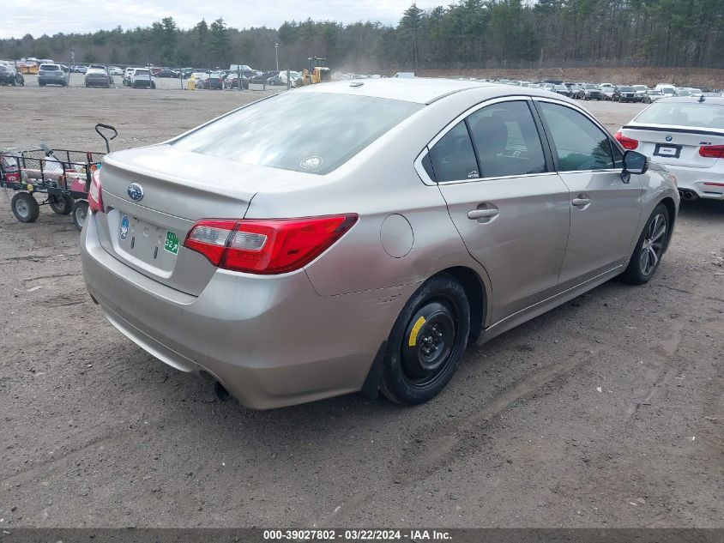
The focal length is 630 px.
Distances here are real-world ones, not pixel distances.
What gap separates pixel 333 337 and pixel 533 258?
1667mm

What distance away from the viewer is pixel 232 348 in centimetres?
269

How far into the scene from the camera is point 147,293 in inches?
118

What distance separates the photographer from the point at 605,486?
2909 mm

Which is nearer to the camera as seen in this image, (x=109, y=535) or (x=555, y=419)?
(x=109, y=535)

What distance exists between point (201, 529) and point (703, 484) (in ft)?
7.50

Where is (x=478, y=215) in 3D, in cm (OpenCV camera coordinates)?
(63, -30, 344)

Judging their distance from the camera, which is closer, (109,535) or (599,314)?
(109,535)

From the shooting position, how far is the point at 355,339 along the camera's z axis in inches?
115

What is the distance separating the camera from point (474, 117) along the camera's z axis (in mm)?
3664

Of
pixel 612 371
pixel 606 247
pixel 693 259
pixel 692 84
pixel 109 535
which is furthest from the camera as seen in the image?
pixel 692 84

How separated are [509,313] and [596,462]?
1.12m

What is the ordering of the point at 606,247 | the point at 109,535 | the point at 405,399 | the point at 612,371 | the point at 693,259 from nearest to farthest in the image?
1. the point at 109,535
2. the point at 405,399
3. the point at 612,371
4. the point at 606,247
5. the point at 693,259

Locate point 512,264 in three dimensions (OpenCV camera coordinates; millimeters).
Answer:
(897, -41, 3762)

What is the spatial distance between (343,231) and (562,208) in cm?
191

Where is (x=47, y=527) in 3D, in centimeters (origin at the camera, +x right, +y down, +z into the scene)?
(-126, 103, 254)

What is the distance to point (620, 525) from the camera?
2.67 m

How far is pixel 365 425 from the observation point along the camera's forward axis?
334 cm

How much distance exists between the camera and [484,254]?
3.50 meters

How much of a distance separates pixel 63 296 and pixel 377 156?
10.3 ft

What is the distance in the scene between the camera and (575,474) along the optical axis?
118 inches

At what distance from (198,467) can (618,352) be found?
2.92 meters
